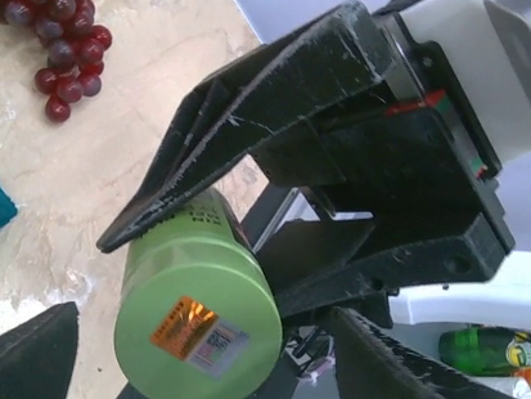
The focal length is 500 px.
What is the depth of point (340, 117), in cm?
18.5
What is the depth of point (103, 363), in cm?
39.6
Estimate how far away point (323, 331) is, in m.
0.550
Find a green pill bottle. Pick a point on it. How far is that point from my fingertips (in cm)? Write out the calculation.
Where the fingertips would meet: at (202, 316), depth ≈ 14.8 cm
Green pill bottle: at (198, 332), depth ≈ 14.6 cm
Ahead = object depth - fingertip depth = 14.6 - 14.8 = -0.2 cm
Right of the fingertips ≈ -0.1 cm
Down from the fingertips ≈ 0.5 cm
Distance = √(ahead² + right² + down²) = √((-0.2)² + (-0.1)² + 0.5²) = 0.5 cm
